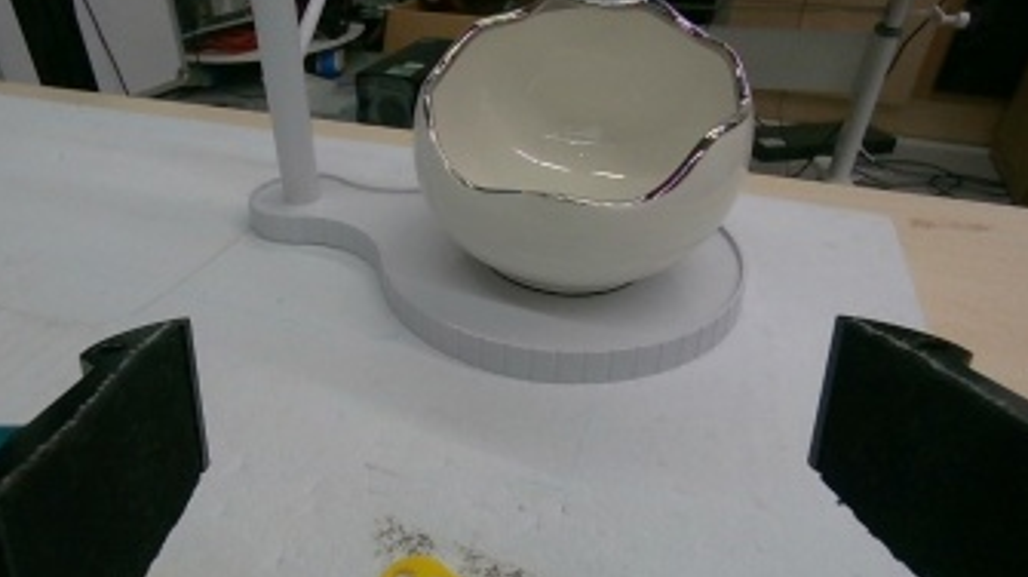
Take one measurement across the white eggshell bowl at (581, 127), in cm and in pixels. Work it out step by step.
Physical size: about 12.3 cm
Edge pixels: (415, 141), (750, 141)
Size in pixels = 750 - 415 = 335 px
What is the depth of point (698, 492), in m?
0.21
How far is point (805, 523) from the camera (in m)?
0.20
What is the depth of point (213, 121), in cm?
51.4
